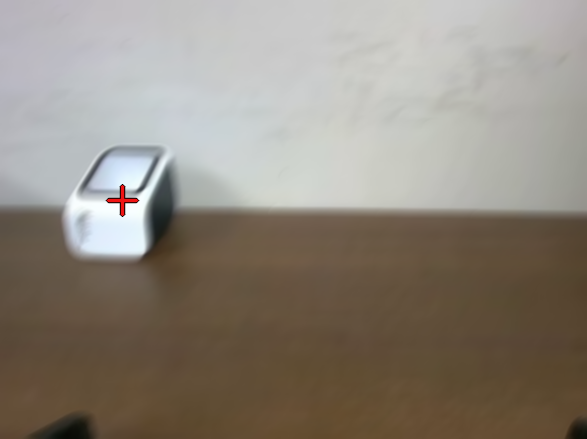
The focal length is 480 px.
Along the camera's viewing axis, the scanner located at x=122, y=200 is 50 cm out.
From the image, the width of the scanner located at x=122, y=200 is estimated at 12 cm.
